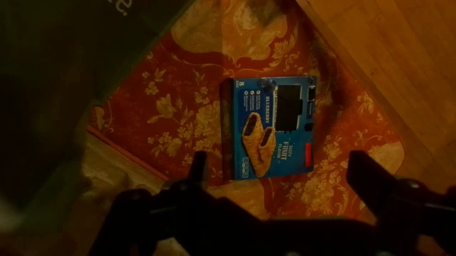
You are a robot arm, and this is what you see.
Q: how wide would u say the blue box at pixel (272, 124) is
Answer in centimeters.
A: 16.6 cm
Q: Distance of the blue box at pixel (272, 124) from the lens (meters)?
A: 0.523 m
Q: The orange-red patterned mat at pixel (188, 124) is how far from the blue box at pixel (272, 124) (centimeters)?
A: 16.6 cm
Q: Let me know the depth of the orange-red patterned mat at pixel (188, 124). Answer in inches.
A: 20.5 in
